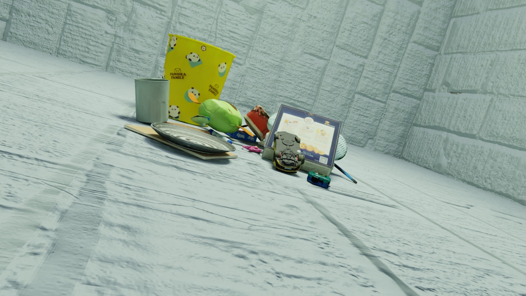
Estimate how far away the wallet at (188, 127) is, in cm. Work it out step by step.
Endpoints: (167, 121), (209, 132)
Actual size ≈ 11.4 cm
Size in pixels = √((209 − 167)² + (132 − 121)²) = 43 px
Focal length ≈ 380 px
Distance = focal length × actual size ÷ size in pixels = 380 × 11.4 ÷ 43 = 100.7 cm
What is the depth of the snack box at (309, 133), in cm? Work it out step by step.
Endpoints: (270, 130), (336, 150)
Actual size ≈ 18.4 cm
Size in pixels = √((336 − 270)² + (150 − 130)²) = 69 px
Distance = focal length × actual size ÷ size in pixels = 380 × 18.4 ÷ 69 = 101.3 cm
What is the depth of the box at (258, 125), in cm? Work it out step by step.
Endpoints: (245, 114), (264, 138)
Actual size ≈ 9.9 cm
Size in pixels = √((264 − 245)² + (138 − 114)²) = 31 px
Distance = focal length × actual size ÷ size in pixels = 380 × 9.9 ÷ 31 = 121.4 cm
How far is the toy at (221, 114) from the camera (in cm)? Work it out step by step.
Endpoints: (190, 118), (254, 135)
Actual size ≈ 19.2 cm
Size in pixels = √((254 − 190)² + (135 − 118)²) = 66 px
Distance = focal length × actual size ÷ size in pixels = 380 × 19.2 ÷ 66 = 110.5 cm
